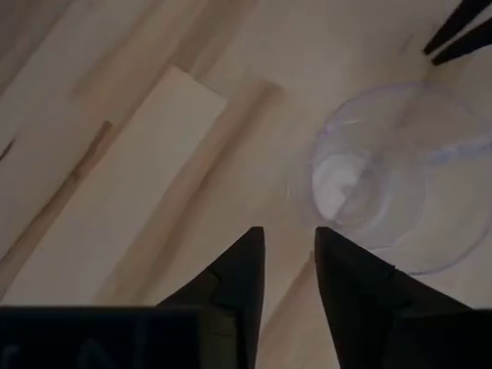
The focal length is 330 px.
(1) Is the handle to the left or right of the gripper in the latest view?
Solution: Right.
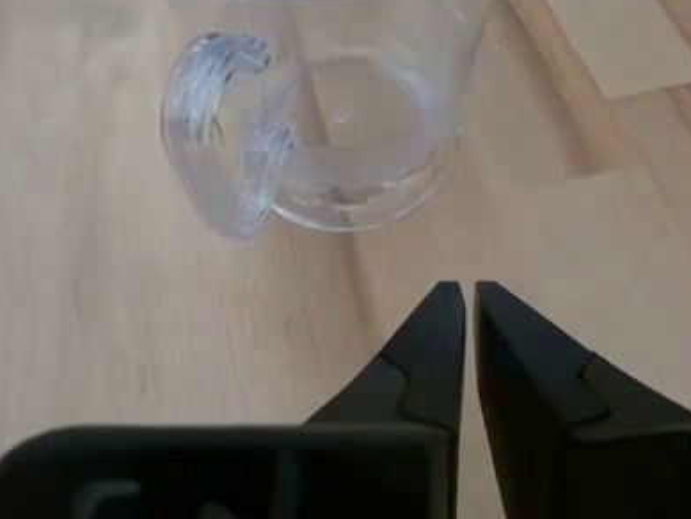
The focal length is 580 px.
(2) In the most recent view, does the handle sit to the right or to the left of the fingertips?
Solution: Left.
